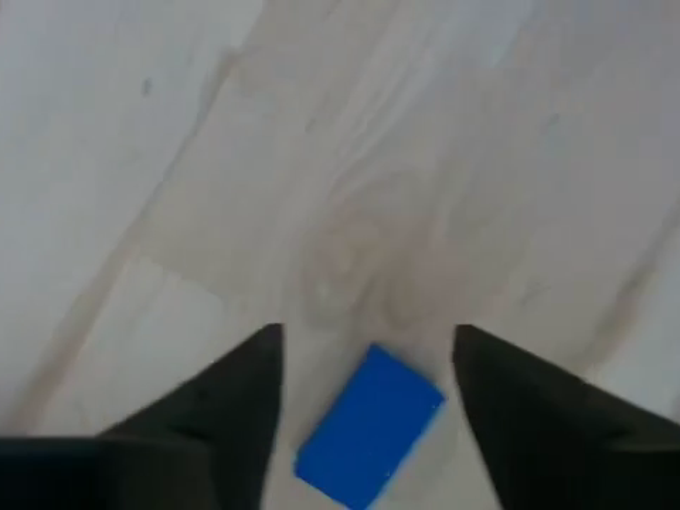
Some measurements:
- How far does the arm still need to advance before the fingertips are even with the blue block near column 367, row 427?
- roughly 56 millimeters
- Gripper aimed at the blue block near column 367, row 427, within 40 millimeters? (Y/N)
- N
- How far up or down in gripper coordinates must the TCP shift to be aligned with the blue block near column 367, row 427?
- 72 millimeters down
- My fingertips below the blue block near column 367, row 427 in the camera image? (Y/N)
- N
